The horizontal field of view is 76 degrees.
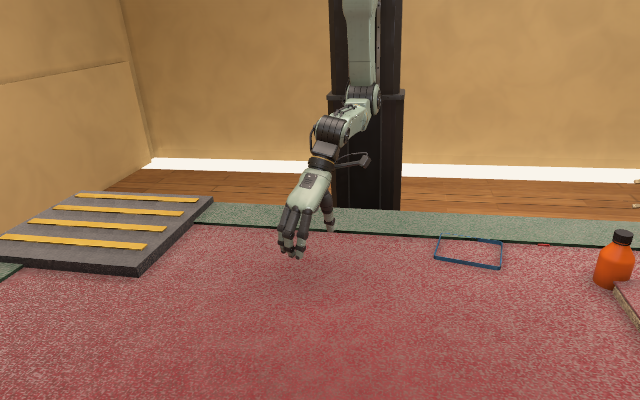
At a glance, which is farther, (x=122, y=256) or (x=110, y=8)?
(x=110, y=8)

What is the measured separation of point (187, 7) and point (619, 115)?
3.956 metres

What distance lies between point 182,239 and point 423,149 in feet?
10.302

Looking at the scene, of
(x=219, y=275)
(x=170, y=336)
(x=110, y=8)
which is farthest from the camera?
(x=110, y=8)

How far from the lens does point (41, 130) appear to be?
3.129 metres

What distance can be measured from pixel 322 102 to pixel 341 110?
2984 millimetres

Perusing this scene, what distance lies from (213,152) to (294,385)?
156.74 inches

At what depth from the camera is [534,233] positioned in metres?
1.125

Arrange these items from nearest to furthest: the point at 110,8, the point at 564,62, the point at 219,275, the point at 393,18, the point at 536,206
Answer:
the point at 219,275
the point at 393,18
the point at 536,206
the point at 564,62
the point at 110,8

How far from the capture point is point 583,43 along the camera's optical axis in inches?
130.97

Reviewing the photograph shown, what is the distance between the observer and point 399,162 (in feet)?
4.739

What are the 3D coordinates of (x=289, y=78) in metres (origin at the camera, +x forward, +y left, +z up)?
(3.942, 0.292, 1.164)

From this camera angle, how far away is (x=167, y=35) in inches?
158.11

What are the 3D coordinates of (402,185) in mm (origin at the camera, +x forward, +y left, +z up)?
(3553, -712, 125)

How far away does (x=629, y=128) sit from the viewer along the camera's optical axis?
3513mm

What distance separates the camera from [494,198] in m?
3.226

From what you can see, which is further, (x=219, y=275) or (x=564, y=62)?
(x=564, y=62)

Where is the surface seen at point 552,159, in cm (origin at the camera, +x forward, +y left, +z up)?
(374.9, -211.8, 36.9)

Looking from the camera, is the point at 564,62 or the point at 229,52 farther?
the point at 229,52

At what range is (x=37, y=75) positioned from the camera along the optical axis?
3143 millimetres

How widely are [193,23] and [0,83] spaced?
170.3cm

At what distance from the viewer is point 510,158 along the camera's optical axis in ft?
12.541

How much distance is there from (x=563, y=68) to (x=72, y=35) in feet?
13.497
